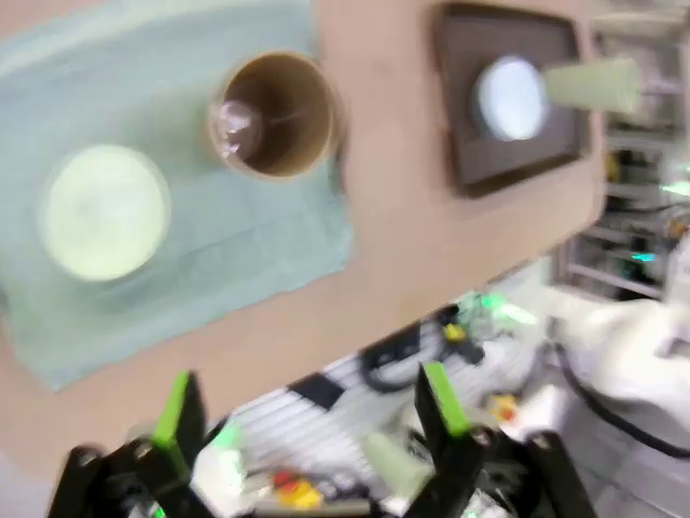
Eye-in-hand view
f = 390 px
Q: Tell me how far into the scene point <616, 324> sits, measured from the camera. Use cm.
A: Its depth is about 65.9 centimetres.
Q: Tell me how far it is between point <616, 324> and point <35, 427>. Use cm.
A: It's about 98.9 centimetres.
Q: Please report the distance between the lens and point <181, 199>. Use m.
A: About 0.374 metres.
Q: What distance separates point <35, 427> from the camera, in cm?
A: It's 33.9 centimetres away.
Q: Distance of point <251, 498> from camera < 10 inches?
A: no
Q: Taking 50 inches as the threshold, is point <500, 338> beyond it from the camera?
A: no
